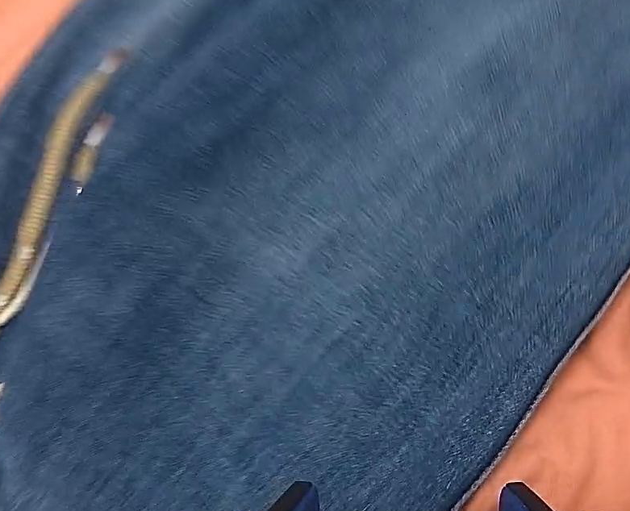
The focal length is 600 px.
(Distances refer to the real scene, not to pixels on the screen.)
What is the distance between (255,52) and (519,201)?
0.449ft

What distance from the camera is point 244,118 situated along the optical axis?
0.252 metres

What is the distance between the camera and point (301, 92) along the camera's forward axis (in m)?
0.249

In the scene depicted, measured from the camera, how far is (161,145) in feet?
0.842

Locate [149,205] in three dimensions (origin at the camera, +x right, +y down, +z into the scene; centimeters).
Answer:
(-7.0, -2.2, 24.9)

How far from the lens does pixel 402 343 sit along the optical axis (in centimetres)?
19.8

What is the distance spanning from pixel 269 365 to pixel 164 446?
5.1 cm

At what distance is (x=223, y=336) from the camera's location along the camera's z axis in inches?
8.66

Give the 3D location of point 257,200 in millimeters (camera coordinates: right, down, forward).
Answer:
(-23, -22, 236)

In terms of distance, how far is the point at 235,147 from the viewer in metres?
0.248

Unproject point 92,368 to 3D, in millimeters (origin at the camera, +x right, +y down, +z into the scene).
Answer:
(-90, 42, 229)

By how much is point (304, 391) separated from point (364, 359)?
0.077ft

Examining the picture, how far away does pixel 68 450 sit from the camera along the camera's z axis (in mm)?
221

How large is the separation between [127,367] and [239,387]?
1.95 inches

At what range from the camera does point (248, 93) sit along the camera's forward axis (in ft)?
0.838

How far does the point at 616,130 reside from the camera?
0.198 metres

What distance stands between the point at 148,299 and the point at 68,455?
7.1cm
